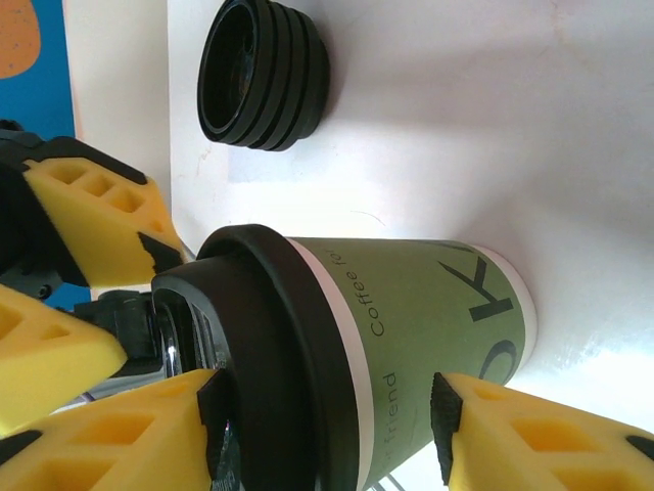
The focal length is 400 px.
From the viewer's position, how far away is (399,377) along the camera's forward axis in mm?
100

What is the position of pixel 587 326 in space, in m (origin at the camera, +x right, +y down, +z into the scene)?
(0.090, 0.028, 0.137)

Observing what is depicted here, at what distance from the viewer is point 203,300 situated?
9.2 centimetres

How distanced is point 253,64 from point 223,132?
0.044m

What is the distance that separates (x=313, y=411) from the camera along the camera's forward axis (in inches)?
3.34

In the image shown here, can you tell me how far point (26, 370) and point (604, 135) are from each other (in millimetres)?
180

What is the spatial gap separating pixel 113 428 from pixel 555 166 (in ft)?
0.497

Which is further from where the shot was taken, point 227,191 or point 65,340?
point 227,191

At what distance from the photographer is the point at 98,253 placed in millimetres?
153

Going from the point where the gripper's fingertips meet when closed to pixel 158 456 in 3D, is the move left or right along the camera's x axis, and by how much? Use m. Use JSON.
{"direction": "left", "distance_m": 0.027}

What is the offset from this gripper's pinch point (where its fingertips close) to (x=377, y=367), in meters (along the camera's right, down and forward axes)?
(0.011, -0.004, 0.003)

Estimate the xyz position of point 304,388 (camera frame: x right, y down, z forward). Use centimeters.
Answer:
(-0.5, 3.1, 8.7)

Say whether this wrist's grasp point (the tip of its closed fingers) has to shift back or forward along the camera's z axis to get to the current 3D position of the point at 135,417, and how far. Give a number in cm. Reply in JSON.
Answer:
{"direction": "back", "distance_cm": 2.3}

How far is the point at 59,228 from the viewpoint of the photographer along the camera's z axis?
15.1 cm

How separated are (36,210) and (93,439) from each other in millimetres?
115

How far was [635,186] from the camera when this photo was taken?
12.2 cm

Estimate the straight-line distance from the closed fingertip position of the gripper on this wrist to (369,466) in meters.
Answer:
0.021

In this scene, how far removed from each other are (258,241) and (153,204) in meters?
0.069

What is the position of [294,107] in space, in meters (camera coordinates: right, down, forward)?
(-0.018, -0.080, 0.235)

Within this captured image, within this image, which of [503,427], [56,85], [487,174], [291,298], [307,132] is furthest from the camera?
[56,85]

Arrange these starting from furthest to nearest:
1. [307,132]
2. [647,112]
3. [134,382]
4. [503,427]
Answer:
[134,382] > [307,132] > [647,112] > [503,427]

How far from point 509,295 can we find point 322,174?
6.19 inches

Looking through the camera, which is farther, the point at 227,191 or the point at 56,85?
the point at 56,85

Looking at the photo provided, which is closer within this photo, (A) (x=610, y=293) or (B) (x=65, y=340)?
(B) (x=65, y=340)

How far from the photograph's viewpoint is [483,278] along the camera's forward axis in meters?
0.140

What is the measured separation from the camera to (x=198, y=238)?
0.542 metres

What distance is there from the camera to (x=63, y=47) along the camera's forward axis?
1.918ft
